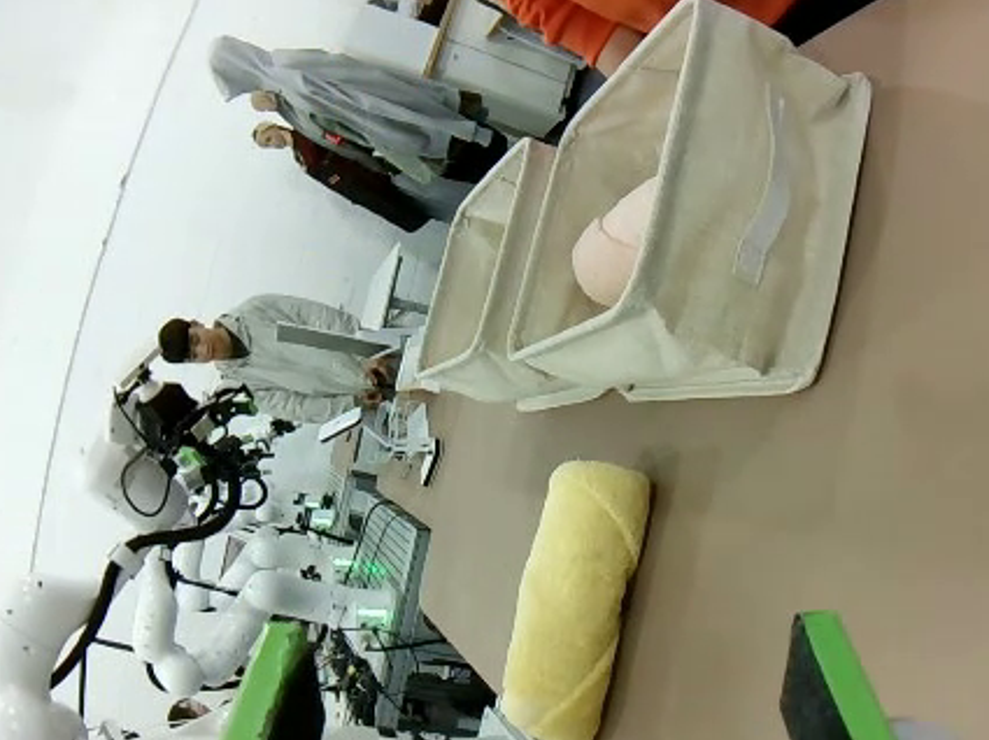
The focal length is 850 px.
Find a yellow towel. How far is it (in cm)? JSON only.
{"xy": [592, 531], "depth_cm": 61.2}
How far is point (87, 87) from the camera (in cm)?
424.2
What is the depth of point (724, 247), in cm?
46.1
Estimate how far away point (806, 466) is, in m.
0.48
